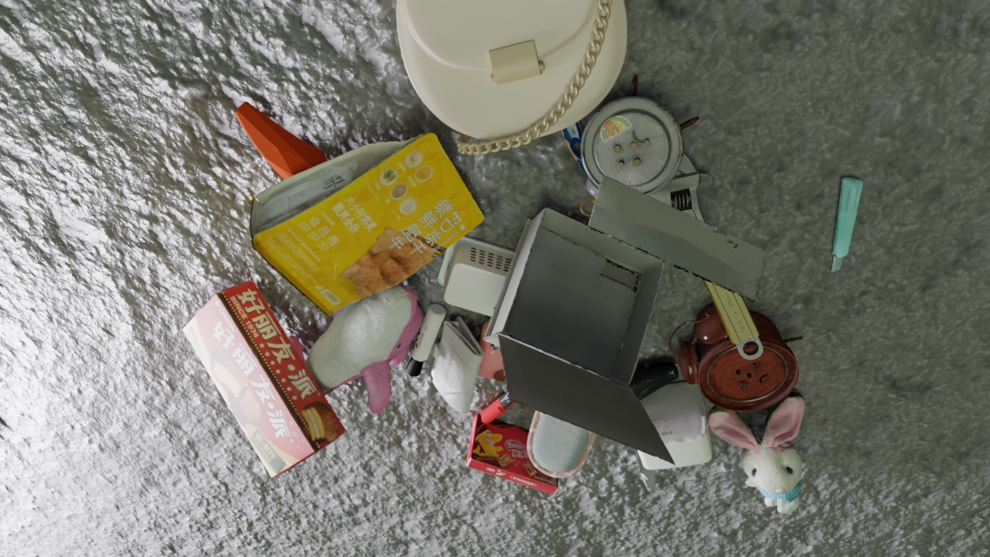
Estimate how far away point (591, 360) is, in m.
0.65
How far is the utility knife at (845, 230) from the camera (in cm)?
80.5
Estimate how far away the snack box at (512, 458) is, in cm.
102.3
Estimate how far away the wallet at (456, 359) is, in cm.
94.2
